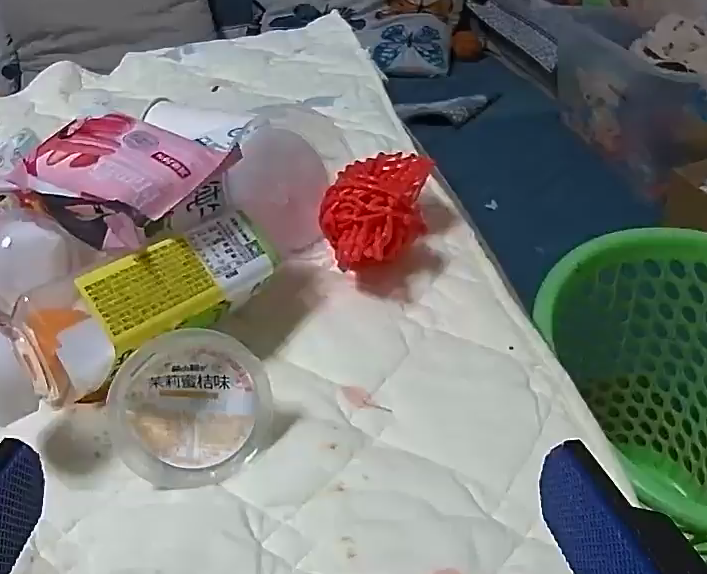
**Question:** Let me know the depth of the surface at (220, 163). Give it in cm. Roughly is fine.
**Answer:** 28 centimeters

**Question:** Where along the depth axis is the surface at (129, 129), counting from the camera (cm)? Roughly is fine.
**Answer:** 30 centimeters

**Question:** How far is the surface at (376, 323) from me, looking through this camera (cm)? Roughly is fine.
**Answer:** 32 centimeters

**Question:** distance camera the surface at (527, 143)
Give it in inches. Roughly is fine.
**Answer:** 46 inches

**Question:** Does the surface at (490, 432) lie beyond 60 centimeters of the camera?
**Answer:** no

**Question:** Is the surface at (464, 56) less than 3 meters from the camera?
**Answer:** yes

